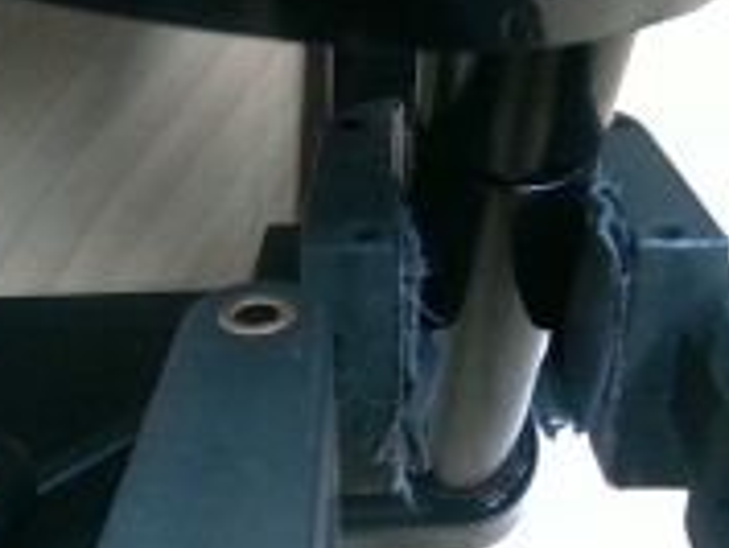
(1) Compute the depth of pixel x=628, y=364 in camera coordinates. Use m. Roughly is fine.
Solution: 0.08 m.
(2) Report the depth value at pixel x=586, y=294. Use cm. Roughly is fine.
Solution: 9 cm.
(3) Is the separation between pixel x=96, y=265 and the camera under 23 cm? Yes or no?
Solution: Yes.
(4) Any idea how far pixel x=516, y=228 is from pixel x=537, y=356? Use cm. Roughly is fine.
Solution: 2 cm.
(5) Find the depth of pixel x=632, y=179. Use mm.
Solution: 89 mm.
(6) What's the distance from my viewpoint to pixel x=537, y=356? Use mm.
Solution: 100 mm.
